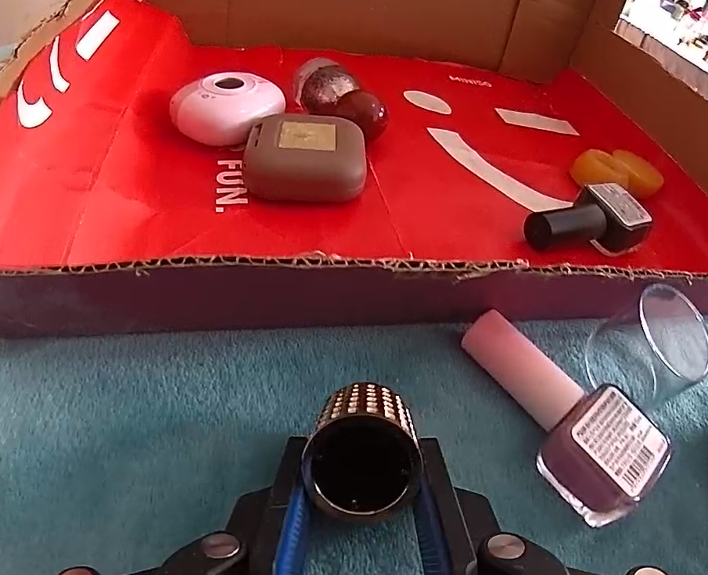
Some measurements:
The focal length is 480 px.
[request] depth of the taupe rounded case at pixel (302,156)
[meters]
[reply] approximately 0.180 meters
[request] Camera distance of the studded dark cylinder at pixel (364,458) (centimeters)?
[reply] approximately 10.4 centimeters
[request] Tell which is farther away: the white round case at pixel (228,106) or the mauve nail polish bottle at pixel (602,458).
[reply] the white round case
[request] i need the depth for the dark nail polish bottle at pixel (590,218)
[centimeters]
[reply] approximately 20.0 centimeters
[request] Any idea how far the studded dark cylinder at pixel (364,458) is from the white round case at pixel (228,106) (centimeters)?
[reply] approximately 16.1 centimeters
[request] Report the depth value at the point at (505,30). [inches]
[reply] approximately 13.0 inches
